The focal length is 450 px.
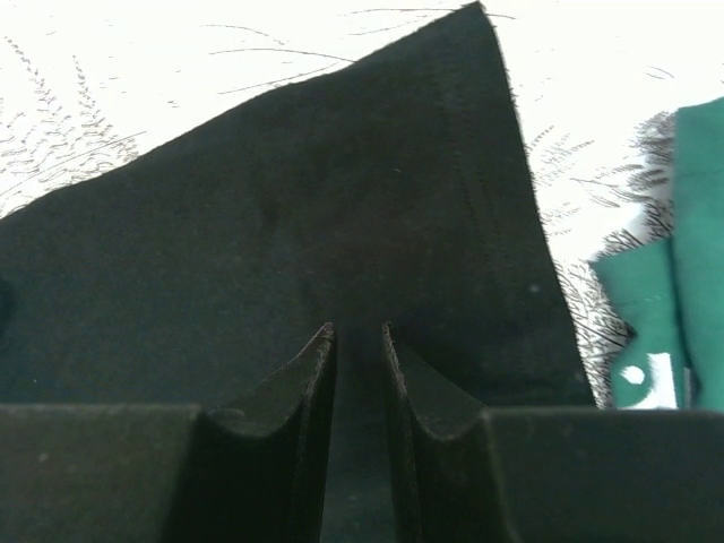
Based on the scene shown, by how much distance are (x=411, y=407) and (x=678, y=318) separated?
0.329 feet

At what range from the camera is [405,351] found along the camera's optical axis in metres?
0.115

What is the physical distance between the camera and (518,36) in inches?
5.39

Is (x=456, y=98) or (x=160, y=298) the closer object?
(x=456, y=98)

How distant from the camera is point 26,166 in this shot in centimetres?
17.9

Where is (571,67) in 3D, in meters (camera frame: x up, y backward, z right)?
(0.065, -0.137, 0.065)

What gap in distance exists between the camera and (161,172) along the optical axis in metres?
0.169

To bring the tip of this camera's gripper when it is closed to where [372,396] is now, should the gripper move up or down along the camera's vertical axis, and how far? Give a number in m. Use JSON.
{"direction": "down", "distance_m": 0.028}

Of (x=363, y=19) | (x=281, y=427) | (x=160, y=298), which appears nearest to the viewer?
(x=281, y=427)

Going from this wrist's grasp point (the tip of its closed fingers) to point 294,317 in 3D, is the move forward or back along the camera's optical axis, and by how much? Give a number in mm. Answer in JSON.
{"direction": "forward", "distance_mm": 24}

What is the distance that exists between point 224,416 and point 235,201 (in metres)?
0.108

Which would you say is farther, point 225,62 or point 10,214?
point 10,214

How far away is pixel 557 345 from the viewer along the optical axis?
0.521 feet

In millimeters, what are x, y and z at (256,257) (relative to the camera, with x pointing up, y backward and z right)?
(7, -171, -41)

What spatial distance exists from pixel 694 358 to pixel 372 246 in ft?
0.342

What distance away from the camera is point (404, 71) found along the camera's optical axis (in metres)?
0.144

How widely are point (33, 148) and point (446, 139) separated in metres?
0.163

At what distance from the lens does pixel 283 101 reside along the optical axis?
0.502 feet

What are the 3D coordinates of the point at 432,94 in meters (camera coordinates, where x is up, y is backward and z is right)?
(0.059, -0.144, 0.023)

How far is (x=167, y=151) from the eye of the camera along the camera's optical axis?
0.166m

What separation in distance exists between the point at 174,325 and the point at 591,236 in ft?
0.537

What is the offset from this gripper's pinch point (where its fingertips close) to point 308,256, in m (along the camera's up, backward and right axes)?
(0.027, -0.017, -0.019)

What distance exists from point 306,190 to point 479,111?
0.065 meters

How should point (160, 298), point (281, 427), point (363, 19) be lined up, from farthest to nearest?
point (160, 298), point (363, 19), point (281, 427)

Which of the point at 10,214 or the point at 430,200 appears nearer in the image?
the point at 430,200

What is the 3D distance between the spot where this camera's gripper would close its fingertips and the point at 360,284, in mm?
23

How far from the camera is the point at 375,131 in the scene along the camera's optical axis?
0.493ft
